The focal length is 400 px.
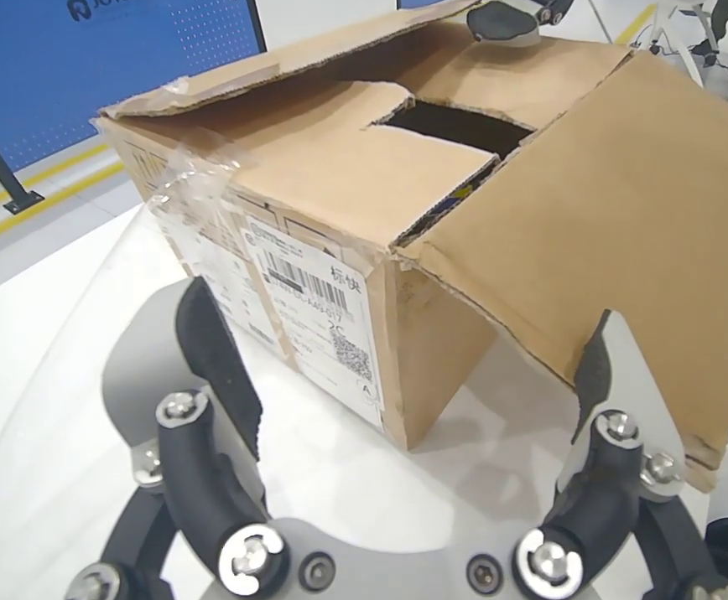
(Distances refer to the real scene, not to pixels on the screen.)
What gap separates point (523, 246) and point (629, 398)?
7.8cm

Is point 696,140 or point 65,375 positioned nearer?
point 696,140

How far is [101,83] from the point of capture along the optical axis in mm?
1825

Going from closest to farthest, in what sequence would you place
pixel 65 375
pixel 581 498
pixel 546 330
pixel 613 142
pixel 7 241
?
pixel 581 498 < pixel 546 330 < pixel 613 142 < pixel 65 375 < pixel 7 241

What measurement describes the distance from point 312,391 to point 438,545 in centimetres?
12.6

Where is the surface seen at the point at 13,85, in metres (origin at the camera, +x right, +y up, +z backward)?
(-1.402, 0.850, -1.592)

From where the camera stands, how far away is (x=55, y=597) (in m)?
0.218

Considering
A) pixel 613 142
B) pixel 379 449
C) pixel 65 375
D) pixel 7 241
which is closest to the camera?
pixel 613 142

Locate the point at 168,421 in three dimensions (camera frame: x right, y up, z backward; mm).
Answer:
(-37, -23, -78)

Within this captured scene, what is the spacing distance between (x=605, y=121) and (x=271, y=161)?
0.181 metres

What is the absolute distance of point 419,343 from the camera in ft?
0.620

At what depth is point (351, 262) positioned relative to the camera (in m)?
0.158

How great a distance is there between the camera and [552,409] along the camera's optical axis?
0.830 feet

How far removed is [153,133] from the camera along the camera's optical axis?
0.748ft

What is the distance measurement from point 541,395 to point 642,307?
13.3 centimetres

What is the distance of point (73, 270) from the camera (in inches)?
16.59

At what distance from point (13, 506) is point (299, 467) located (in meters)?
0.183

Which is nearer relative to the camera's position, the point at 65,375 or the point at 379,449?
the point at 379,449

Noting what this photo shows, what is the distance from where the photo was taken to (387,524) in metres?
0.224

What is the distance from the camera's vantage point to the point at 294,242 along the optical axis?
0.178 meters

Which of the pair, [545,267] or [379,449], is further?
[379,449]

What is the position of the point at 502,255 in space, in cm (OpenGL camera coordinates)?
(5.1, 1.6, -14.3)

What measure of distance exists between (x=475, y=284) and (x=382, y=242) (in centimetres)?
3.6
